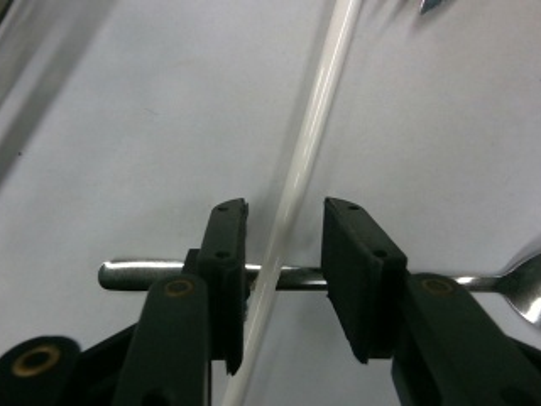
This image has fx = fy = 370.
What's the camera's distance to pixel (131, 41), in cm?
11.3 centimeters
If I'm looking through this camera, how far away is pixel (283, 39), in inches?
4.6 inches
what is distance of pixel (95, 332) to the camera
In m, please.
0.118 meters
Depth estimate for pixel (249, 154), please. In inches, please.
4.7 inches
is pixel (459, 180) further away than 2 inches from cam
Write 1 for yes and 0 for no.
1
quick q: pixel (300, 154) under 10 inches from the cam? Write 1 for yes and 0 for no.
1
